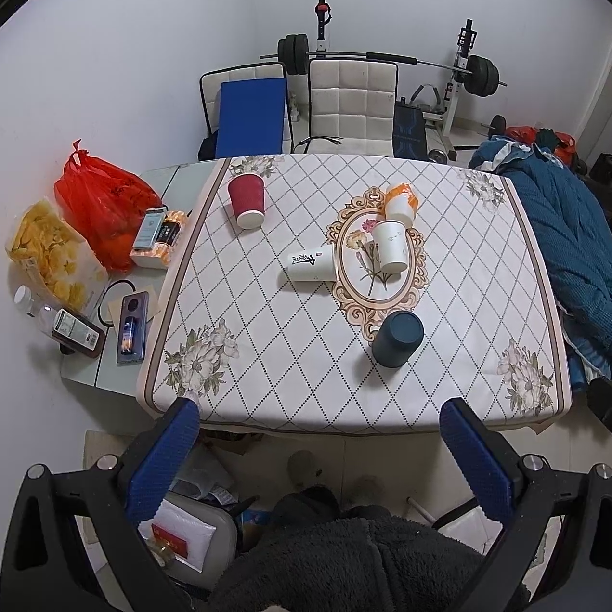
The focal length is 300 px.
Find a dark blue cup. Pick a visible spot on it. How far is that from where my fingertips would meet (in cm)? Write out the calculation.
Where the fingertips would meet: pixel (317, 390), depth ≈ 13.1 cm
Dark blue cup: pixel (397, 339), depth ≈ 40.6 cm
Forward = object depth − fingertip depth = 40.6 − 13.1 = 27.5 cm
Right of the fingertips ≈ 11.2 cm
Down from the fingertips ≈ 0.2 cm
Straight-line distance = √(forward² + right² + down²) = √(27.5² + 11.2² + 0.2²) = 29.7 cm
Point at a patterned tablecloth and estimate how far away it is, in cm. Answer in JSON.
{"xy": [268, 362], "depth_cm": 50.8}
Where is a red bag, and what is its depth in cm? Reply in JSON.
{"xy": [99, 203], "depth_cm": 49.6}
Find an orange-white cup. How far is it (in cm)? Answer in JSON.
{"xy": [400, 201], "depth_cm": 57.0}
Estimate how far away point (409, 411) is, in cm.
46.1
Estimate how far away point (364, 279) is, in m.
0.570
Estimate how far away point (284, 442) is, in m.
1.088
